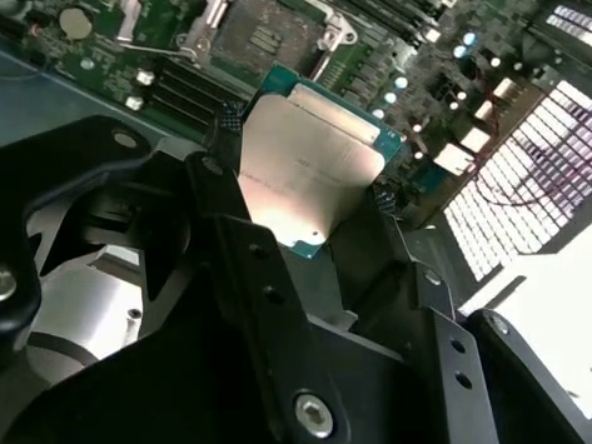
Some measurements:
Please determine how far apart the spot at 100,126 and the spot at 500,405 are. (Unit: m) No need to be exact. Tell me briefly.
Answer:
Estimated: 0.10 m.
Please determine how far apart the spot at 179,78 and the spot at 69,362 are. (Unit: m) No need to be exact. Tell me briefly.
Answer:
Estimated: 0.23 m.
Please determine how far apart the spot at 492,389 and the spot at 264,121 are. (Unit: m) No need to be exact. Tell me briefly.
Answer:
Estimated: 0.09 m.
